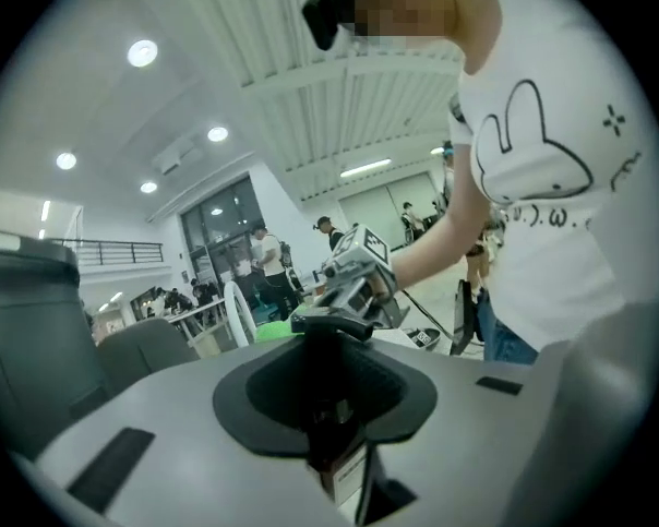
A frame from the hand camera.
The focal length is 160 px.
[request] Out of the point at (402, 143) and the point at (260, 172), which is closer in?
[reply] The point at (402, 143) is nearer.
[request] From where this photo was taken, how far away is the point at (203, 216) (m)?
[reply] Maybe 4.47 m.
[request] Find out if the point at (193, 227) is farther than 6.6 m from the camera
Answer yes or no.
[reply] No.
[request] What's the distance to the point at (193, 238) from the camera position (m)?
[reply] Looks like 4.48 m.
